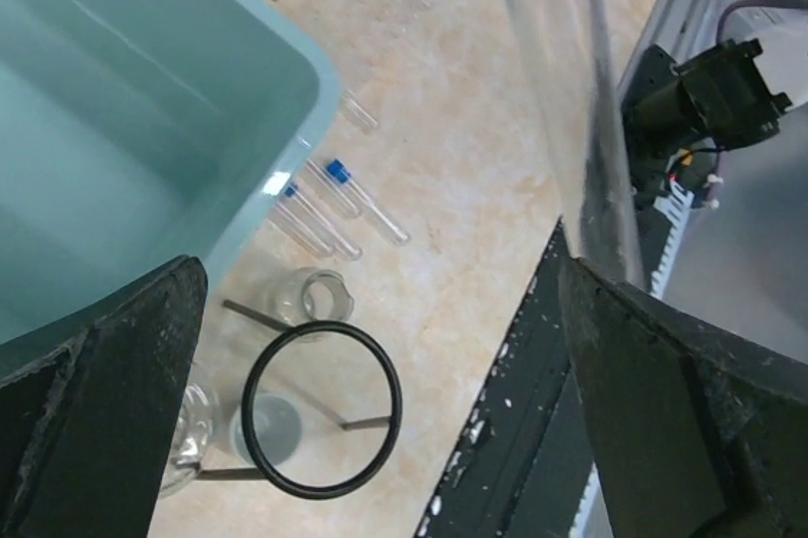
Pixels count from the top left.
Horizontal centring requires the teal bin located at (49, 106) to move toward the right.
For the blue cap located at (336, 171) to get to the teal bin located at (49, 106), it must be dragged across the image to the left.
